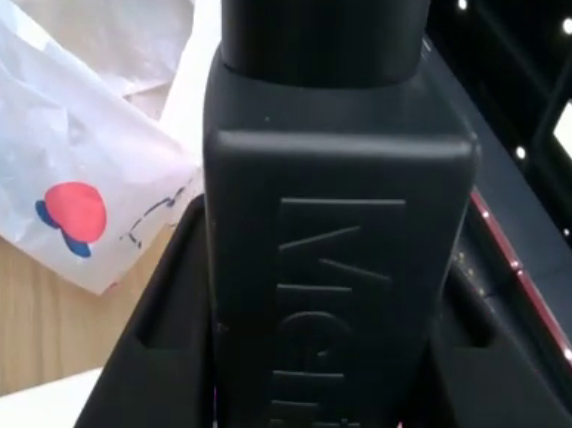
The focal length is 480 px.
Measure the straight-line distance from point (90,185) to point (426,233).
A: 61.0 cm B: 30.9 cm C: 15.7 cm
C
Measure the straight-line distance from point (82,284) to point (70,73).
A: 8.8 cm B: 4.6 cm
A
Measure the straight-line distance from point (405,108) to point (80,24).
A: 16.4 cm B: 36.3 cm C: 11.0 cm D: 24.4 cm
B
Give me the range from the camera to point (405,108).
A: 3.6 cm B: 1.2 cm C: 6.1 cm D: 2.1 cm
C
Between point (426,233) and point (90,185), what's closest to the camera?
A: point (90,185) B: point (426,233)
B
